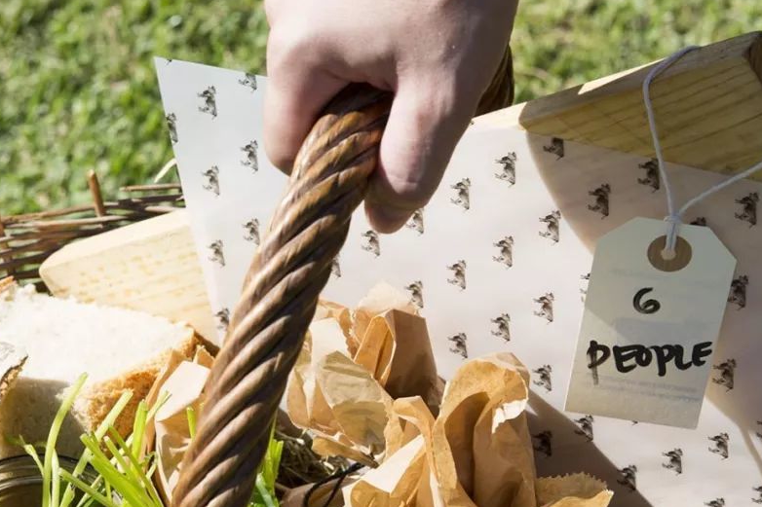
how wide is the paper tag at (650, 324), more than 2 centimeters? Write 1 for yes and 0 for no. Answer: 1
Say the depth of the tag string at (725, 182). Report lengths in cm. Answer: 95.3 centimeters
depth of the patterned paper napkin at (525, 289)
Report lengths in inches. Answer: 40.8 inches
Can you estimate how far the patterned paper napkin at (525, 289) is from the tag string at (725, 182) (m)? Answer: 0.123 meters
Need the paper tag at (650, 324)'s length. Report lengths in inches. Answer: 3.4 inches
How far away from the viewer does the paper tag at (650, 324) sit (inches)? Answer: 38.3 inches
